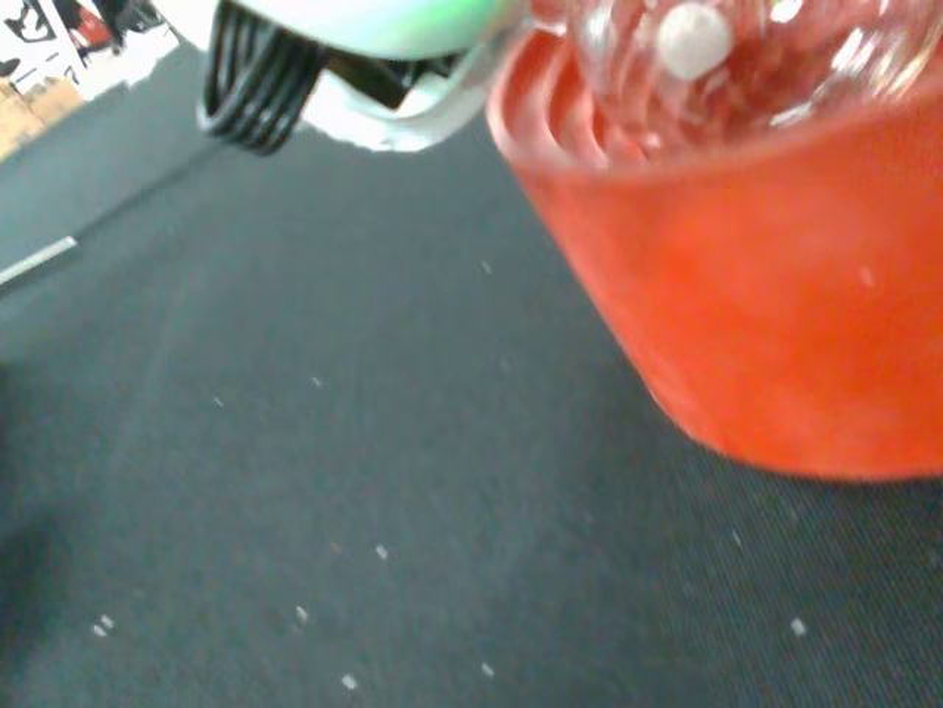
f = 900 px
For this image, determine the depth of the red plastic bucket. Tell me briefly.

That's 10.2 cm.

